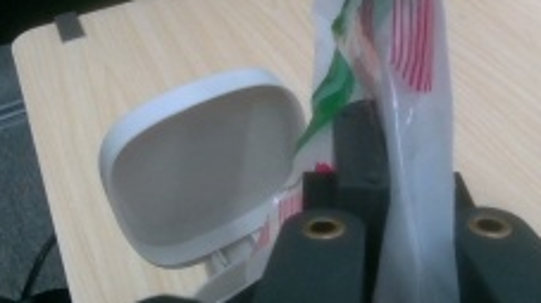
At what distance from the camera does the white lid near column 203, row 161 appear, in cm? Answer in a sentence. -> The estimated depth of the white lid near column 203, row 161 from the camera is 18.0 cm.
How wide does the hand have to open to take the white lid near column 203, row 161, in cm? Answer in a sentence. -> The white lid near column 203, row 161 has a width of 7.3 cm.
